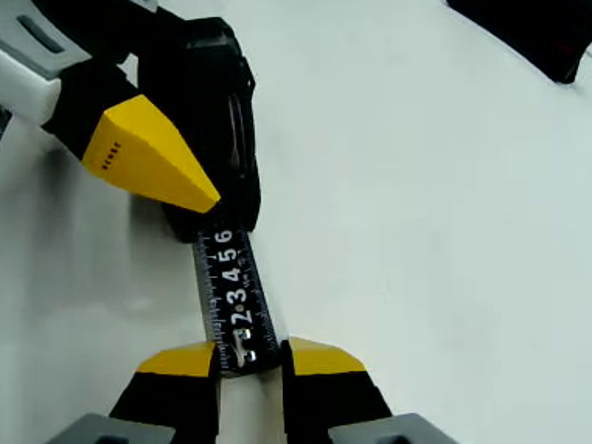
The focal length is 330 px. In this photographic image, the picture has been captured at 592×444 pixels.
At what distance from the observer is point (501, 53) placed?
0.31 meters

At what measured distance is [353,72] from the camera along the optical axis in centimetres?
24.4

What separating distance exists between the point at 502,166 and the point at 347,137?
11.6 centimetres

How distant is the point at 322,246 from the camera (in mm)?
158

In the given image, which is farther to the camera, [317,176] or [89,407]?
[317,176]

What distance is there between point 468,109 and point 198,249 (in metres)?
0.23

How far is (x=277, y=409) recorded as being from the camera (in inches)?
4.55

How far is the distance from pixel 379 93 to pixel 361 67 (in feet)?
0.13

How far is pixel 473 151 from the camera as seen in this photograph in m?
0.20

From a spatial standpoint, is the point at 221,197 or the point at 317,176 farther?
the point at 317,176

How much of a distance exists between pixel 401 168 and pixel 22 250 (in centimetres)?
22.6

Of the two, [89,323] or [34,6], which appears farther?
[89,323]

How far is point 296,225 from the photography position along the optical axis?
6.40 inches

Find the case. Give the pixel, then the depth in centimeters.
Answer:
(213,124), 11.8 centimeters

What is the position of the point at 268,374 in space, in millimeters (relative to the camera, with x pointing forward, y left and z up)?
(122, 9, -61)

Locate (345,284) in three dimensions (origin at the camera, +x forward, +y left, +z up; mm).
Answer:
(148, -23, -29)

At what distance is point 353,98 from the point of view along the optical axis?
22.4 cm

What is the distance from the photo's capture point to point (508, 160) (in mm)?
202
